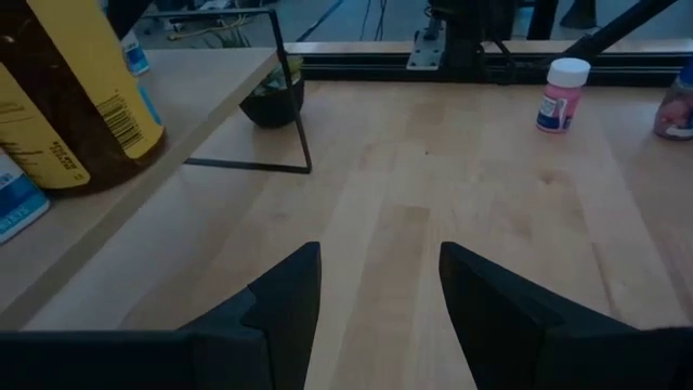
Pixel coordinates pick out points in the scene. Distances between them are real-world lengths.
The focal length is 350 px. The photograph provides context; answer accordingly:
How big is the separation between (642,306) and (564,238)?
7.2 cm

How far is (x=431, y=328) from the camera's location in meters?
0.260

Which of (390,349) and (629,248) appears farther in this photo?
(629,248)

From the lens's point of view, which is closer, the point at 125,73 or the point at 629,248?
the point at 125,73

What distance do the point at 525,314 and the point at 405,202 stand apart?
0.989 feet

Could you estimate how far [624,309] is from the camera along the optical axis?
25.4 centimetres

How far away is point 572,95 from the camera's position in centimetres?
39.0

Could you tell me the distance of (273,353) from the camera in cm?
6.3

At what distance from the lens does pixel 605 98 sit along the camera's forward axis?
468mm

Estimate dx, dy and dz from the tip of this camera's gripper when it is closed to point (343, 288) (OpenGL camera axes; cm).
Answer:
(-1.5, -5.7, -18.5)

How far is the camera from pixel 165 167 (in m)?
0.202

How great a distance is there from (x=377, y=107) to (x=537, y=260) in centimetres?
31.2

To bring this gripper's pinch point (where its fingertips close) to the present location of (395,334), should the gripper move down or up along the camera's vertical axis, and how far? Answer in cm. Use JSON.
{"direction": "down", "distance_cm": 8.2}

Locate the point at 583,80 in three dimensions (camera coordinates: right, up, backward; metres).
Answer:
(0.255, 0.128, -0.378)

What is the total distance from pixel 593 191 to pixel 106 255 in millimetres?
495

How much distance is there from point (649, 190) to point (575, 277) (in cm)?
14.5

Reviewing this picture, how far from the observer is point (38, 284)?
14.3 centimetres

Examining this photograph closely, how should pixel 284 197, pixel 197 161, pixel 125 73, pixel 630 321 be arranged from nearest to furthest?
pixel 125 73
pixel 630 321
pixel 284 197
pixel 197 161

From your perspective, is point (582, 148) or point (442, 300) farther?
point (582, 148)

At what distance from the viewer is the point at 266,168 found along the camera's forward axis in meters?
0.430

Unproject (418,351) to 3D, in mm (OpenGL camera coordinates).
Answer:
(49, -109, -249)

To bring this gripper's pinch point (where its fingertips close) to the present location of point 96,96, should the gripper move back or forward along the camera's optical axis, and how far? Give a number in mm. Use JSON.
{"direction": "forward", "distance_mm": 51}

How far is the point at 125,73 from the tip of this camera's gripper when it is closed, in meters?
0.161

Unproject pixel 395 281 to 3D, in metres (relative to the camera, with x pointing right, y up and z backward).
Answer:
(0.039, -0.070, -0.295)

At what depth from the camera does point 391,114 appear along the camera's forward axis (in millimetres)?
497

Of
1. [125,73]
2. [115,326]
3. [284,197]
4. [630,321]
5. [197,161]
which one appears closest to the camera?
[125,73]

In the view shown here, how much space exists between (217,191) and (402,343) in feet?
0.903
